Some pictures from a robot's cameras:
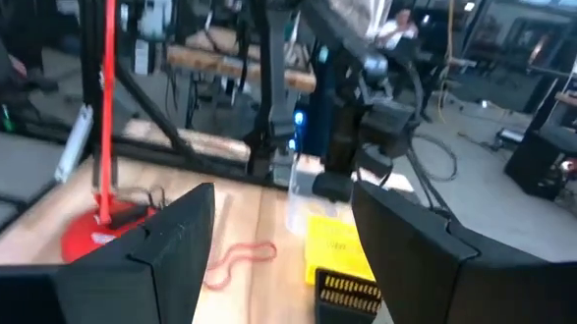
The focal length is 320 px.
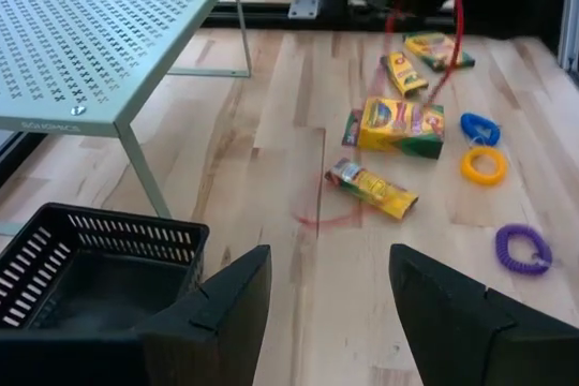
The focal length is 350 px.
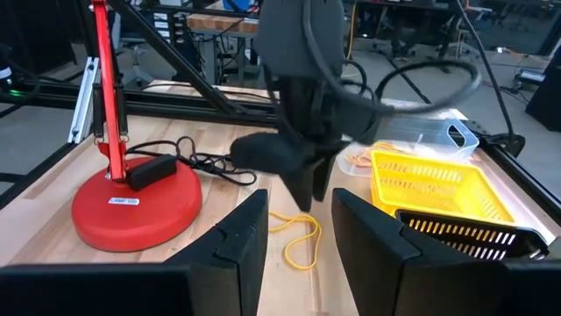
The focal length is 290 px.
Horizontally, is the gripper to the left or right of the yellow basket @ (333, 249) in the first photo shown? Left
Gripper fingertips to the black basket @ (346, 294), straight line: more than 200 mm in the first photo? Yes
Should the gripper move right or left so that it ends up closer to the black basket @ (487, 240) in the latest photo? Right
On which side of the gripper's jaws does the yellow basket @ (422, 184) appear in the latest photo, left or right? Right
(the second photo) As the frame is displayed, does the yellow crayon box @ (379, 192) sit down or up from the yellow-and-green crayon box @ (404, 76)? Down
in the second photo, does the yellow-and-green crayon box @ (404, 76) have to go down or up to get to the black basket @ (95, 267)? Down
